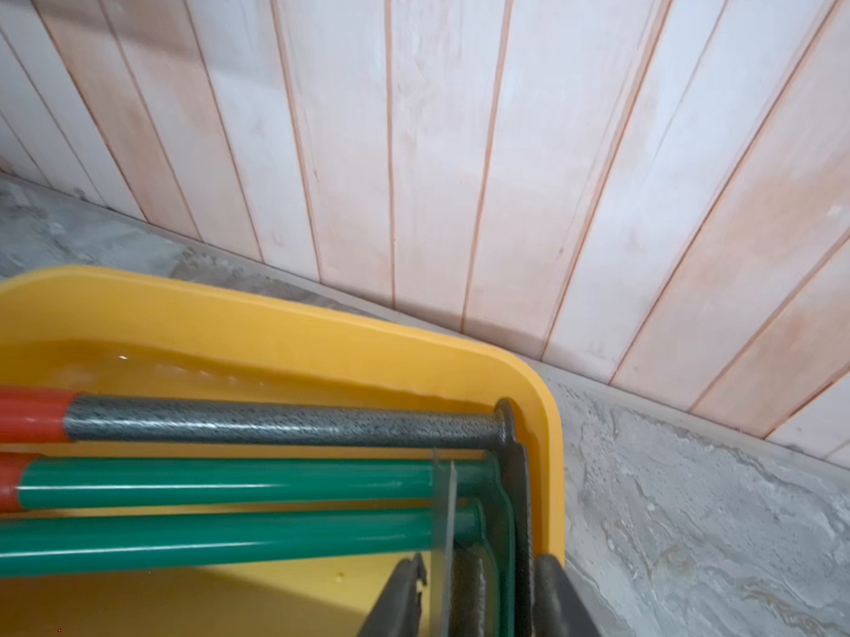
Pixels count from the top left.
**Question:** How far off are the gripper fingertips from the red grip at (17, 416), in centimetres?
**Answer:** 23.5 centimetres away.

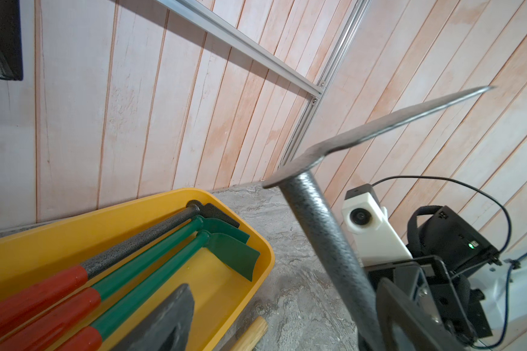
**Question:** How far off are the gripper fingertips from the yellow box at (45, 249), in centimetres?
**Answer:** 33.5 centimetres away.

